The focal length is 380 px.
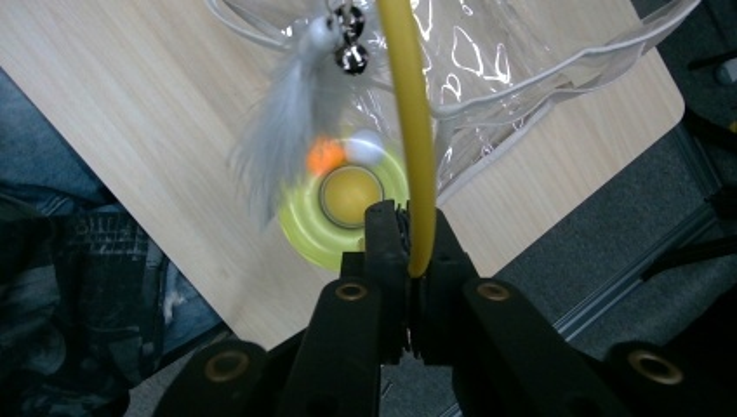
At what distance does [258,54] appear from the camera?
0.39 metres

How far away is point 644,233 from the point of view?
3.880 ft

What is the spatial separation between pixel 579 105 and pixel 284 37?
348 mm

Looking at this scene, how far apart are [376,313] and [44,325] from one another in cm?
41.0

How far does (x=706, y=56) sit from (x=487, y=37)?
3.967 feet

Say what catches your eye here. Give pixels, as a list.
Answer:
- thin yellow wand (409,105)
- white feather (278,122)
- clear plastic bag (522,52)

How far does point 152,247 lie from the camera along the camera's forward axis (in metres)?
0.39

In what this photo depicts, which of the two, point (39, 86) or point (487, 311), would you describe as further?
point (39, 86)

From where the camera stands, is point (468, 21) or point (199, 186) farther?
point (468, 21)

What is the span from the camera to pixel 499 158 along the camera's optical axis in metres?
0.44

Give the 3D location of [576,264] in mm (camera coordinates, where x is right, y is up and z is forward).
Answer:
(639, -175, 1153)

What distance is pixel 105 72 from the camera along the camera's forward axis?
36.3cm

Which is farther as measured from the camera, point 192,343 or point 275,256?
point 192,343

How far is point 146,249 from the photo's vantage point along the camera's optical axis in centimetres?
39.2

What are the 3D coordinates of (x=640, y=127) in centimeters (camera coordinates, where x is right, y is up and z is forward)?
(33.7, 9.9, 46.3)

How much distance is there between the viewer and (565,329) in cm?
116.6

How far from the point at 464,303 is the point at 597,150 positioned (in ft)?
1.55

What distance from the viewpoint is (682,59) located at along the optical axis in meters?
1.15
